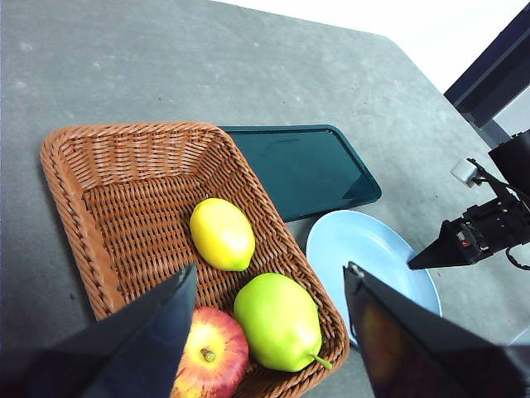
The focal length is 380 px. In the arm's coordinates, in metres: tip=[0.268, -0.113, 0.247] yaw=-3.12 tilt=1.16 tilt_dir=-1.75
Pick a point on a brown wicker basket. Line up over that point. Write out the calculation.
Brown wicker basket: pixel (125, 158)
Going straight down, the gripper lands: below the picture
Error right in the picture ≈ -0.081 m
Error up in the picture ≈ 0.230 m
Picture right, in the arm's axes = (cos(yaw), sin(yaw)) = (cos(-3.12), sin(-3.12)) = (-1.000, -0.022)
Picture up, in the arm's axes = (-sin(yaw), cos(yaw)) = (0.022, -1.000)
Move = error right × picture right + error up × picture up = -0.081 × (-1.000, -0.022) + 0.230 × (0.022, -1.000) = (0.086, -0.228) m
New position = tip + move = (0.268, -0.113) + (0.086, -0.228) = (0.354, -0.341) m
Distance to move = √(0.086² + (-0.228)²) = 0.244 m
Lined up already (within 0.02 m)? 0.244 ≥ 0.02, so no
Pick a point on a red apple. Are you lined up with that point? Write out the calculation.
Red apple: pixel (209, 356)
Going straight down, the gripper lands: below the picture
Error right in the picture ≈ 0.022 m
Error up in the picture ≈ 0.032 m
Picture right, in the arm's axes = (cos(yaw), sin(yaw)) = (cos(-3.12), sin(-3.12)) = (-1.000, -0.022)
Picture up, in the arm's axes = (-sin(yaw), cos(yaw)) = (0.022, -1.000)
Move = error right × picture right + error up × picture up = 0.022 × (-1.000, -0.022) + 0.032 × (0.022, -1.000) = (-0.021, -0.032) m
New position = tip + move = (0.268, -0.113) + (-0.021, -0.032) = (0.247, -0.145) m
Distance to move = √((-0.021)² + (-0.032)²) = 0.038 m
Lined up (within 0.02 m)? 0.038 ≥ 0.02, so no
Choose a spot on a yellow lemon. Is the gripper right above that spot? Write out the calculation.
Yellow lemon: pixel (222, 235)
Going straight down, the gripper lands: below the picture
Error right in the picture ≈ 0.024 m
Error up in the picture ≈ 0.146 m
Picture right, in the arm's axes = (cos(yaw), sin(yaw)) = (cos(-3.12), sin(-3.12)) = (-1.000, -0.022)
Picture up, in the arm's axes = (-sin(yaw), cos(yaw)) = (0.022, -1.000)
Move = error right × picture right + error up × picture up = 0.024 × (-1.000, -0.022) + 0.146 × (0.022, -1.000) = (-0.021, -0.147) m
New position = tip + move = (0.268, -0.113) + (-0.021, -0.147) = (0.247, -0.260) m
Distance to move = √((-0.021)² + (-0.147)²) = 0.148 m
Lined up (within 0.02 m)? 0.148 ≥ 0.02, so no
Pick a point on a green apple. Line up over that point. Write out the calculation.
Green apple: pixel (279, 320)
Going straight down, the gripper lands: below the picture
Error right in the picture ≈ 0.075 m
Error up in the picture ≈ 0.066 m
Picture right, in the arm's axes = (cos(yaw), sin(yaw)) = (cos(-3.12), sin(-3.12)) = (-1.000, -0.022)
Picture up, in the arm's axes = (-sin(yaw), cos(yaw)) = (0.022, -1.000)
Move = error right × picture right + error up × picture up = 0.075 × (-1.000, -0.022) + 0.066 × (0.022, -1.000) = (-0.074, -0.068) m
New position = tip + move = (0.268, -0.113) + (-0.074, -0.068) = (0.194, -0.181) m
Distance to move = √((-0.074)² + (-0.068)²) = 0.100 m
Lined up already (within 0.02 m)? 0.100 ≥ 0.02, so no
